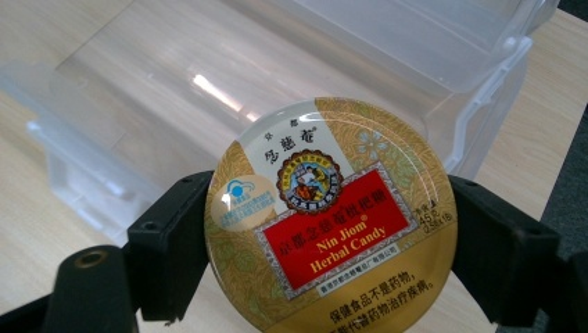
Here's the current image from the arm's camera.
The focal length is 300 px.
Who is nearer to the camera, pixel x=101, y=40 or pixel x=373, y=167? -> Pixel x=373, y=167
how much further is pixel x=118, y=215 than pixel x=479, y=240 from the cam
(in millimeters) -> 108 millimetres
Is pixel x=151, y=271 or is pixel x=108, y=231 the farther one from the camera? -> Pixel x=108, y=231
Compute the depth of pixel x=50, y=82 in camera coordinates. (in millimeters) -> 263 millimetres
